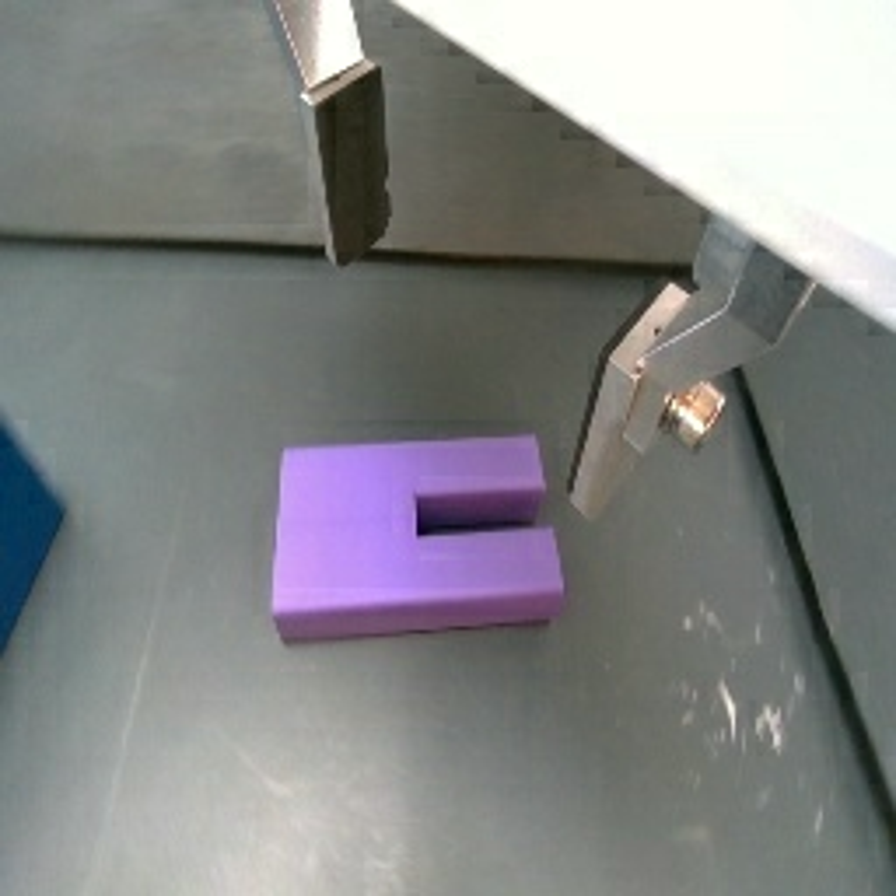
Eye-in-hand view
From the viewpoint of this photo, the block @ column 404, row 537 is 20cm away.
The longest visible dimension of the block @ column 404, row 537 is 10cm.
